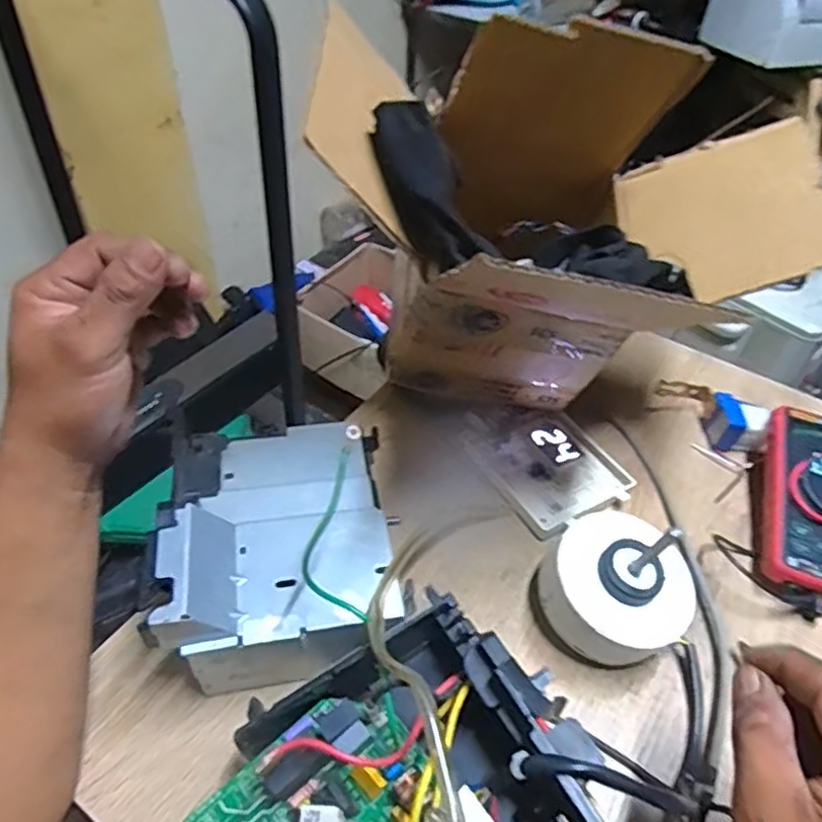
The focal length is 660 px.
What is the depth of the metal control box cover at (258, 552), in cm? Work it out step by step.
Edge pixels: (268, 436), (267, 686)
True size: about 16.8 cm
Apparent size = sqrt((268 - 267)^2 + (686 - 436)^2) = 250 px
Depth = focal length * true size / apparent size = 660 * 16.8 / 250 = 44.4 cm
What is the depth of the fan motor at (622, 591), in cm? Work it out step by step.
Edge pixels: (533, 588), (696, 588)
True size: about 10.3 cm
Apparent size = 696 - 533 = 163 px
Depth = focal length * true size / apparent size = 660 * 10.3 / 163 = 41.7 cm
